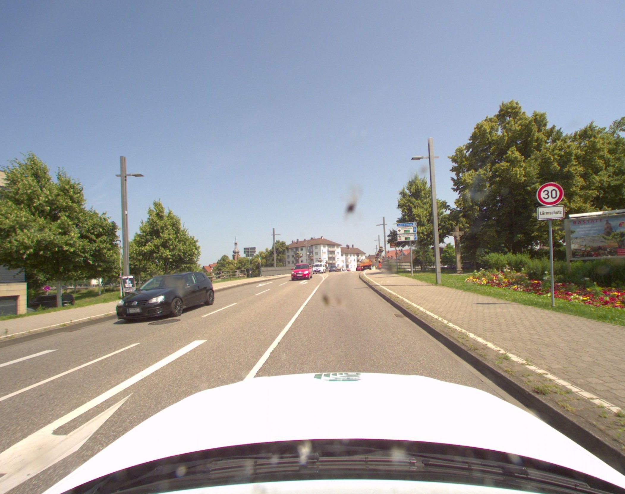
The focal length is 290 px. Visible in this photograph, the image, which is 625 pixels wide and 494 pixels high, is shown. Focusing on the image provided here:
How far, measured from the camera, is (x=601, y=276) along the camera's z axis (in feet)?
34.8

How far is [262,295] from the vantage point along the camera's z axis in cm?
1497

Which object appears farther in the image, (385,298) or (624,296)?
(385,298)

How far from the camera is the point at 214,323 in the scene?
26.6 feet

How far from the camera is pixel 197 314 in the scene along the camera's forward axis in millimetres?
9926

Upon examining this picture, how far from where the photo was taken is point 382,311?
353 inches

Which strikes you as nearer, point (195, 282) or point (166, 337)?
point (166, 337)

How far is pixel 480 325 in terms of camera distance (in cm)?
575

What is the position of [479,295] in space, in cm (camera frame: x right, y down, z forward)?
(586, 169, 958)

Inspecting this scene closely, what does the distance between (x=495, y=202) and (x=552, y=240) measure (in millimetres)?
6686

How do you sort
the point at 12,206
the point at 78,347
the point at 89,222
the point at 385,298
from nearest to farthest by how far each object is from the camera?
1. the point at 78,347
2. the point at 385,298
3. the point at 12,206
4. the point at 89,222

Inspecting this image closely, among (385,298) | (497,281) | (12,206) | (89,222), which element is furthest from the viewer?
(89,222)

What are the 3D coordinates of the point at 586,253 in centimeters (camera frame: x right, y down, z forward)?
(1295, 30, 1265)

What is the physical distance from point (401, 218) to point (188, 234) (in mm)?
19569

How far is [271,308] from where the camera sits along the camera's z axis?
1036 cm

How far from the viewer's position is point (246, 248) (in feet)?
114

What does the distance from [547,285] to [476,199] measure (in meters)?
17.2

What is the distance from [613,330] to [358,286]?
13.3m

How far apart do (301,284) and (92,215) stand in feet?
41.2

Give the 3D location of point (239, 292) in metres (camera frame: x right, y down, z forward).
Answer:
(-4.48, 2.81, 18.24)

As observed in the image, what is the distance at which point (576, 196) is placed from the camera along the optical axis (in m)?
21.2

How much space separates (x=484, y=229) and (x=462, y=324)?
22247 mm

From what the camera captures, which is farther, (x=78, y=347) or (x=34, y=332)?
(x=34, y=332)
